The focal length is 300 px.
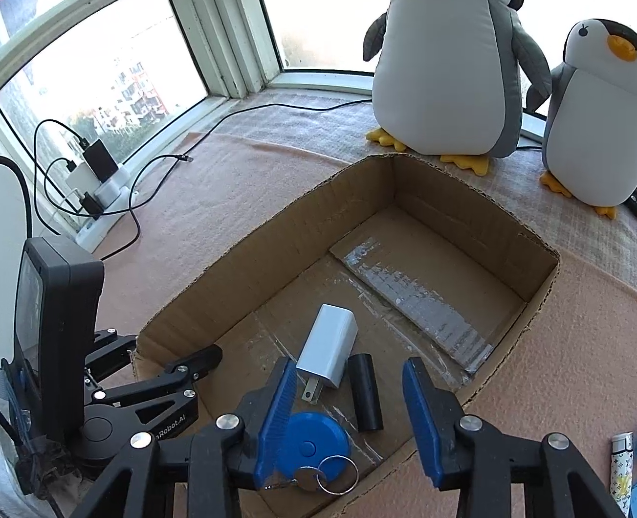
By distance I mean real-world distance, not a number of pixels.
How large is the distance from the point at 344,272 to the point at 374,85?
0.23m

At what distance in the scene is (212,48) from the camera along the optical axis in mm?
464

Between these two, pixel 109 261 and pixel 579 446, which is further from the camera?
pixel 109 261

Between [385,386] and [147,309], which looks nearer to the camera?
[385,386]

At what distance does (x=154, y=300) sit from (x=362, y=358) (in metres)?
0.23

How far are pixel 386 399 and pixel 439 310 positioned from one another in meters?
0.08

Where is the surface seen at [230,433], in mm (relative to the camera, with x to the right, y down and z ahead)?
(-25, 47, 70)

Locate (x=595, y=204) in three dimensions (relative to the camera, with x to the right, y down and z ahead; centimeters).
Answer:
(29.5, -6.9, 22.1)

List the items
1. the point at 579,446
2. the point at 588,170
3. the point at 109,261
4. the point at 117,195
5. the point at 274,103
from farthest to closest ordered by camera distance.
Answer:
the point at 274,103 → the point at 117,195 → the point at 109,261 → the point at 588,170 → the point at 579,446

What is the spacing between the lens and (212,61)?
484mm

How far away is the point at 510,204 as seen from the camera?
0.852 ft

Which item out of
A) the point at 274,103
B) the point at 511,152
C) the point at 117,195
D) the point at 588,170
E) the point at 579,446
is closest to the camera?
the point at 579,446

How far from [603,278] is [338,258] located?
0.25 metres

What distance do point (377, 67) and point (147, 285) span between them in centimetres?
36.0

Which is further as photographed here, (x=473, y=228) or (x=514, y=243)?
(x=473, y=228)

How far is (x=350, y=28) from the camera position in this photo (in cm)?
38.8

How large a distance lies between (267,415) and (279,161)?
1.109 feet

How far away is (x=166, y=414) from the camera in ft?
0.43

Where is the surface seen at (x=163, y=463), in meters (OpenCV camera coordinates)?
(-0.044, 0.054, 0.061)

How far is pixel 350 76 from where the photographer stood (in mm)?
456

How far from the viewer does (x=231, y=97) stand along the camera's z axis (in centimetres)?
56.3

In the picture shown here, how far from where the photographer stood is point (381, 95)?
0.31 m

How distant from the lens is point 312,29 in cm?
42.9
